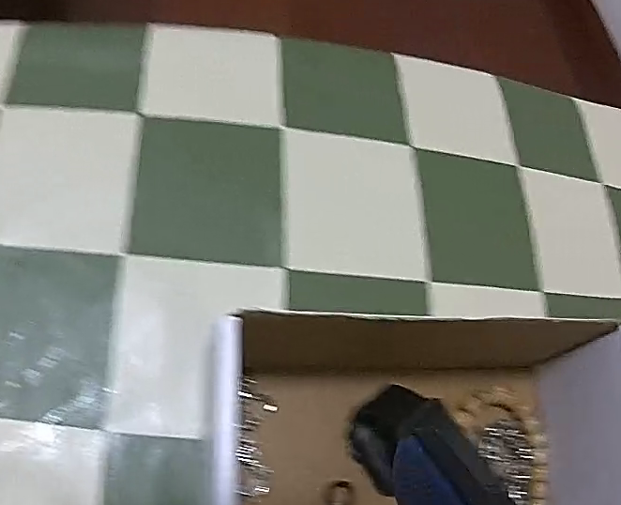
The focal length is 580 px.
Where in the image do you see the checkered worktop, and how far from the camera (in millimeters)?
[61, 191], 254 millimeters

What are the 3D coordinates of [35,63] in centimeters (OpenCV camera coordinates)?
(-14.6, -10.7, 27.8)

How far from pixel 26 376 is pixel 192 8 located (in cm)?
83.7

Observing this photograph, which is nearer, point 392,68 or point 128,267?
point 128,267

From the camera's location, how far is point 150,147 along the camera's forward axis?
27.6cm

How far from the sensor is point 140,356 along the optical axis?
9.27 inches

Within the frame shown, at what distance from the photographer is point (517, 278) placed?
30.7 cm

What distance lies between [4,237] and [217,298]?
0.103 meters

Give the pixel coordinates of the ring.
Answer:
(340,497)

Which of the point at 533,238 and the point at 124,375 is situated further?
the point at 533,238

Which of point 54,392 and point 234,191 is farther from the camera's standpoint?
point 234,191

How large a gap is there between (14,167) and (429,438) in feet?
0.762

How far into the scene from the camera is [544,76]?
3.624 ft

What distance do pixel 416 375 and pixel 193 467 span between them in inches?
4.34

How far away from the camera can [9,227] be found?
0.240 metres

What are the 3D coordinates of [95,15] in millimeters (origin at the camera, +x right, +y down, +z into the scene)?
(-337, -398, 848)

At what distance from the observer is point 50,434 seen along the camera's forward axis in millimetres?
211

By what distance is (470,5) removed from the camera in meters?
1.128

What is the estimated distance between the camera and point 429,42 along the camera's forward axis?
3.384 ft
